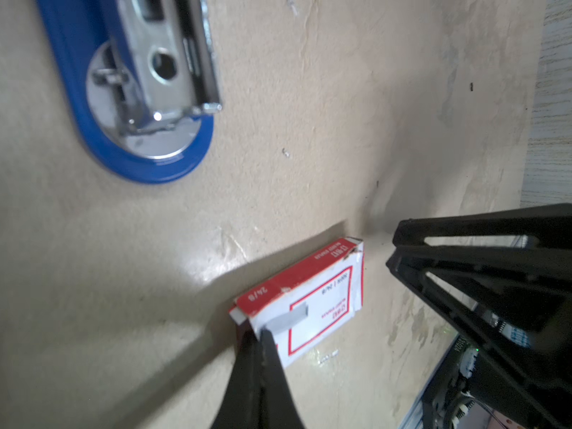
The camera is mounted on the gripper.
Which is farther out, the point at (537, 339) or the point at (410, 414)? point at (410, 414)
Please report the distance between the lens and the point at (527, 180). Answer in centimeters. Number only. 47
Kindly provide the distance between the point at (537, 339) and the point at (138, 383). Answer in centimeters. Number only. 16
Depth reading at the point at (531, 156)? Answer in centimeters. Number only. 46
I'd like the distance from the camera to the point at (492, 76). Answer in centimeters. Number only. 26
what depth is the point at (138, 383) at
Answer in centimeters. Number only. 8
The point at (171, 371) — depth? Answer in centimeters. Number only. 9
